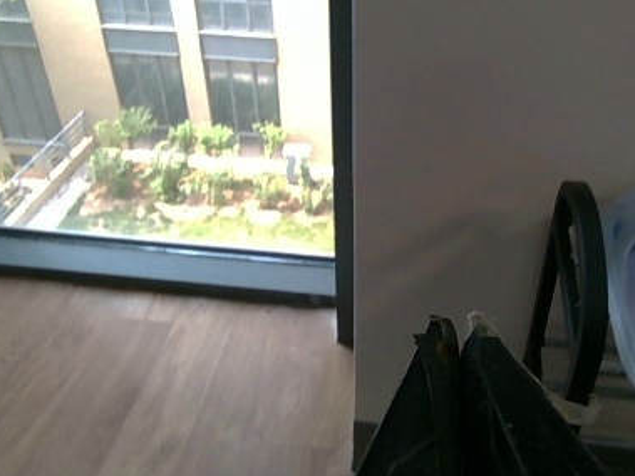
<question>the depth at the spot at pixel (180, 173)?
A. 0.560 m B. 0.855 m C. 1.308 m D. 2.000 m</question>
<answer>C</answer>
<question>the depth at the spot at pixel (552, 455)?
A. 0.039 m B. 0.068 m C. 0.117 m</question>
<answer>B</answer>
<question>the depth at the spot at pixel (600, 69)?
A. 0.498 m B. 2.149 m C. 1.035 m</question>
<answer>A</answer>
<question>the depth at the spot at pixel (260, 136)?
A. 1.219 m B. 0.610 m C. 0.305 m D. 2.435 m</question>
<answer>A</answer>
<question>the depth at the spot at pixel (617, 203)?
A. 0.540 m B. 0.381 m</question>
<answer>A</answer>
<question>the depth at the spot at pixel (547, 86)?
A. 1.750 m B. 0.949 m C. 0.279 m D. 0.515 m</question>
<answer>D</answer>
